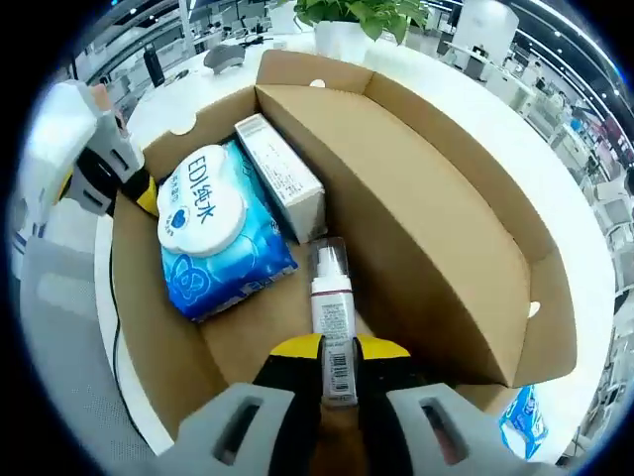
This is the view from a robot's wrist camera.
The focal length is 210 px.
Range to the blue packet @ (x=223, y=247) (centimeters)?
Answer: 11.3
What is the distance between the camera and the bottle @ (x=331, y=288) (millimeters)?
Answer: 130
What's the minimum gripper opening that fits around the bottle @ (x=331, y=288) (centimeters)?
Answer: 2.5
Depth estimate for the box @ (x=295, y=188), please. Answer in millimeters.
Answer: 121
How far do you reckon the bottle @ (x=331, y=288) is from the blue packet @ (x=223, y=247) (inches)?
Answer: 2.8
